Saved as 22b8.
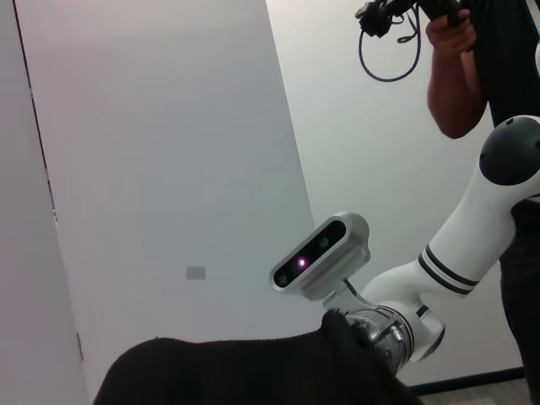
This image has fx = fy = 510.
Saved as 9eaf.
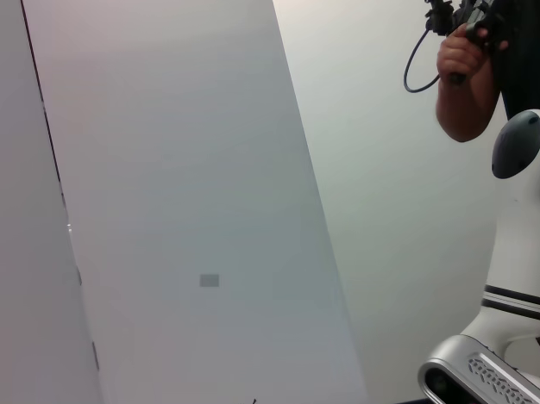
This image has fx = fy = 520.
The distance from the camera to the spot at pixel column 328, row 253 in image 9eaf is 832 millimetres.
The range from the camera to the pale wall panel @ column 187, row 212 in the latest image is 834 millimetres.
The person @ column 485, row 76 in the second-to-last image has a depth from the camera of 865 millimetres.
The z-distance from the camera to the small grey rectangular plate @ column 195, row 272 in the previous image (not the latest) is 812 millimetres.
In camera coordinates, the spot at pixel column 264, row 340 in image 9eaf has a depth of 818 millimetres.
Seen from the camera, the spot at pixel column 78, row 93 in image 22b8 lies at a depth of 825 millimetres.
